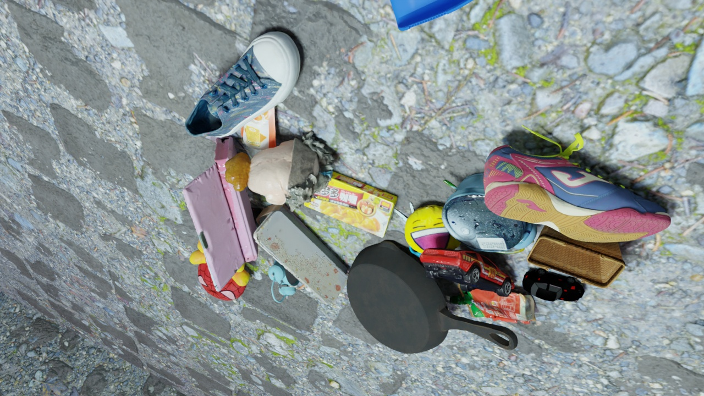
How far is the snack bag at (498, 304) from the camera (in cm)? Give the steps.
Edge pixels: (449, 301), (535, 308)
Actual size parallel to the image plane ≈ 15.4 cm
Size in pixels = √((535 - 449)² + (308 - 301)²) = 86 px
Focal length ≈ 500 px
Distance from the camera = focal length × actual size / size in pixels = 500 × 15.4 / 86 = 89.5 cm
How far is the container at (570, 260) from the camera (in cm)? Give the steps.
Edge pixels: (534, 244), (623, 270)
Actual size parallel to the image plane ≈ 12.9 cm
Size in pixels = √((623 - 534)² + (270 - 244)²) = 93 px
Distance from the camera = focal length × actual size / size in pixels = 500 × 12.9 / 93 = 69.4 cm
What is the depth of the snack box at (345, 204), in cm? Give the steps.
Edge pixels: (305, 202), (385, 234)
Actual size parallel to the image plane ≈ 14.5 cm
Size in pixels = √((385 - 305)² + (234 - 202)²) = 86 px
Distance from the camera = focal length × actual size / size in pixels = 500 × 14.5 / 86 = 84.3 cm
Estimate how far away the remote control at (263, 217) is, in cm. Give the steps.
Edge pixels: (285, 206), (254, 238)
Actual size parallel to the image plane ≈ 9.5 cm
Size in pixels = √((285 - 254)² + (238 - 206)²) = 45 px
Distance from the camera = focal length × actual size / size in pixels = 500 × 9.5 / 45 = 105.6 cm
